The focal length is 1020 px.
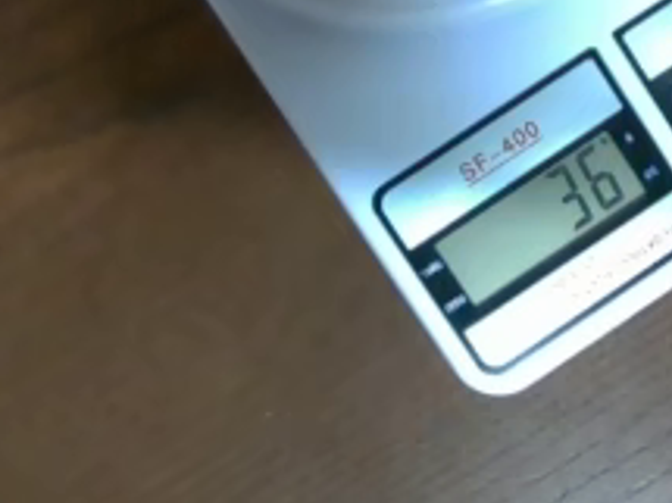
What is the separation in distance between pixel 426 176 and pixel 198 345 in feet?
0.253

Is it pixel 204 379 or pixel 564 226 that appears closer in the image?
pixel 564 226

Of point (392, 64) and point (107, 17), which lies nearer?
point (392, 64)

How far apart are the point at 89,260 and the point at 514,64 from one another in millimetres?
124

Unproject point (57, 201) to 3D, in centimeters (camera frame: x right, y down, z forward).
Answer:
(-7.3, -1.4, 28.3)

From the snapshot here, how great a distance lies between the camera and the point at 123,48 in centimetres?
28.2

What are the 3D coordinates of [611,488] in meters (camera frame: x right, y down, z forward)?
(0.072, 0.062, 0.262)

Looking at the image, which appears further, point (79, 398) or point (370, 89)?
point (79, 398)

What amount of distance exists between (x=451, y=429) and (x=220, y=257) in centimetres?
7.6

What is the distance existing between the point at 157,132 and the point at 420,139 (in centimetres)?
7.5

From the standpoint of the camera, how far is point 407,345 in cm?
27.0

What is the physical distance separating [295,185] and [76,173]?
5.9 cm

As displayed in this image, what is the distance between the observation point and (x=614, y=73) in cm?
24.4

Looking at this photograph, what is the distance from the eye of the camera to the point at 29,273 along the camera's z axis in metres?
0.283

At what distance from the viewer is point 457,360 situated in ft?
0.825

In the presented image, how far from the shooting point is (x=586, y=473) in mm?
263

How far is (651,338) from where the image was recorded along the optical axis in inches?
10.28

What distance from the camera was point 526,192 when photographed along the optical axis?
0.248 m

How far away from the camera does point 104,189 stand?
0.281 metres

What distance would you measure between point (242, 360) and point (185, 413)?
2.0 centimetres

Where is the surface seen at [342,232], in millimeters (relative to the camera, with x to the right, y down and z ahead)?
(3, -5, 273)
